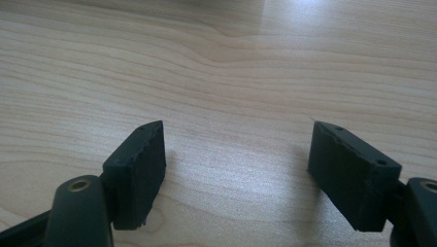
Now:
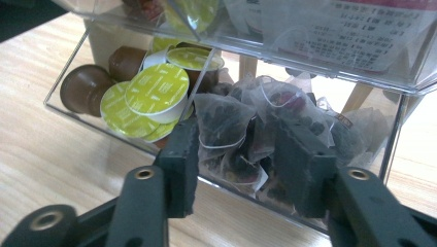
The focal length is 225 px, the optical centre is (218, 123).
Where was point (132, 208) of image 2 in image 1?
on the gripper
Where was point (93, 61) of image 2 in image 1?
out of view
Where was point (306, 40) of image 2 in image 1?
out of view
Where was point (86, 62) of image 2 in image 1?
out of view
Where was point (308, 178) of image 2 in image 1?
on the gripper
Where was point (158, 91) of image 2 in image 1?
out of view
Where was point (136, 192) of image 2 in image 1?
on the gripper
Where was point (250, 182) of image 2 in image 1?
out of view
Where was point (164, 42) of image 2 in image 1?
out of view
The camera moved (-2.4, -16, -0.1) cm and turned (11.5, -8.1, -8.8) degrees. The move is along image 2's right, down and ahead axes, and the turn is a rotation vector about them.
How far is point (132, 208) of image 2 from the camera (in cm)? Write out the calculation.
Same point in image 1: it moves with the camera, so can't triangulate
Estimated depth ≈ 5.3 cm
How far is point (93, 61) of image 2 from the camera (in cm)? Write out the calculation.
Same point in image 1: out of view, so can't triangulate
Estimated depth ≈ 22.6 cm
